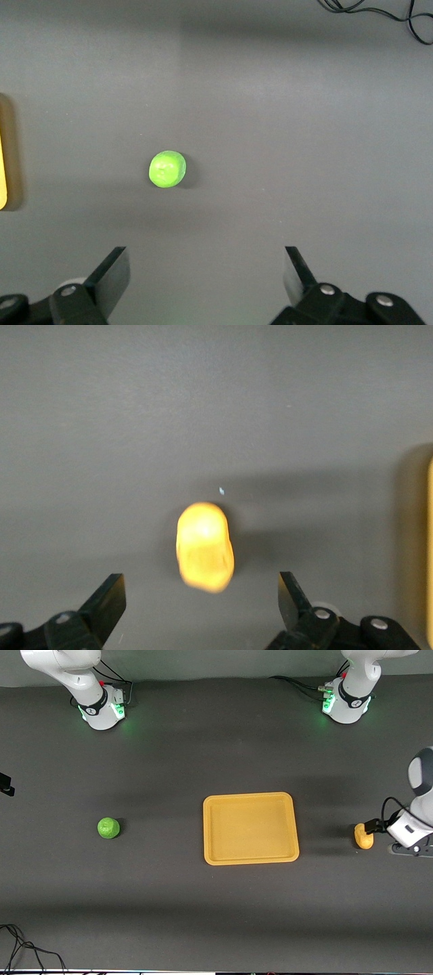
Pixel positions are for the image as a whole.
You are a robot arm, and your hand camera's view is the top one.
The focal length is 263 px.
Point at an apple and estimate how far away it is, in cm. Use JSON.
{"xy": [167, 170], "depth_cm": 50.6}
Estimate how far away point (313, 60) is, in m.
0.529
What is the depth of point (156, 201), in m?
0.593
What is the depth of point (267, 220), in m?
0.596
